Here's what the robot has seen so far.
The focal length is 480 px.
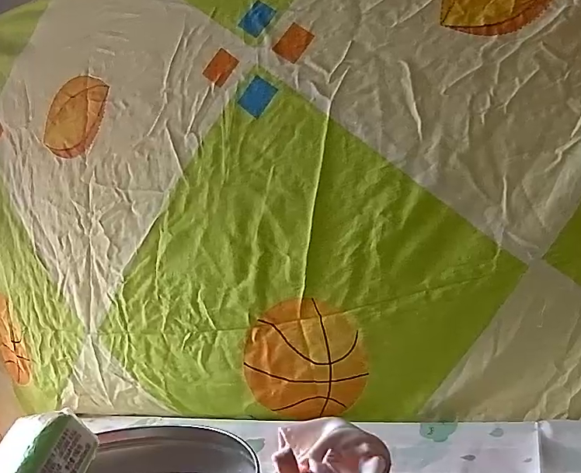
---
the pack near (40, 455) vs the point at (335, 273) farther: point at (335, 273)
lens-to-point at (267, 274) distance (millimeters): 514
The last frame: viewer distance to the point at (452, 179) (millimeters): 435
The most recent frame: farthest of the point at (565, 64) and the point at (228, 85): point at (228, 85)
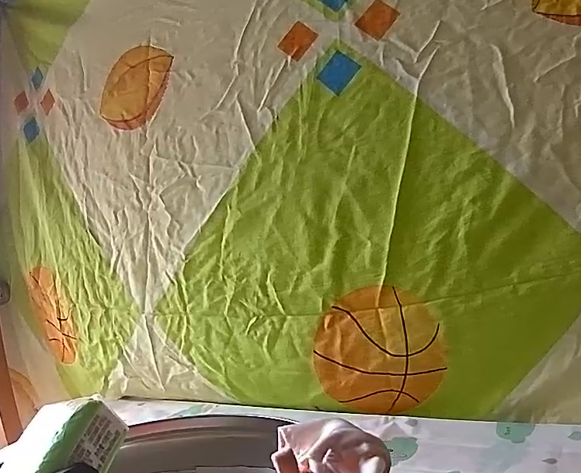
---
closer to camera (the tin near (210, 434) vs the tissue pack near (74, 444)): tissue pack
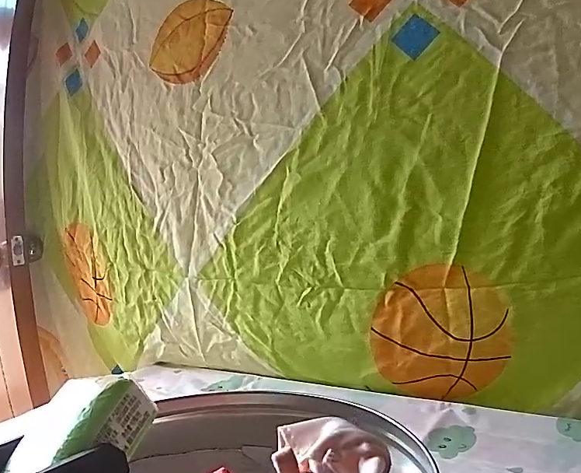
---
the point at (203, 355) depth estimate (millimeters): 625
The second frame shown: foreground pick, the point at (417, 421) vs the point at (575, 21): point at (575, 21)
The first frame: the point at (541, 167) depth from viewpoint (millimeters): 404
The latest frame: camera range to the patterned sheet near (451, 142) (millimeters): 419
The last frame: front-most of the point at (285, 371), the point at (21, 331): point at (285, 371)
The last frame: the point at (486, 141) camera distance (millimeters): 402
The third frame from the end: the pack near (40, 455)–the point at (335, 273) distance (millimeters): 363
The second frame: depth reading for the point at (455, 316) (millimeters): 436
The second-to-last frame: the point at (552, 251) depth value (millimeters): 390
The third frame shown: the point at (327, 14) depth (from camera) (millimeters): 481
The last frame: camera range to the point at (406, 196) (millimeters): 445
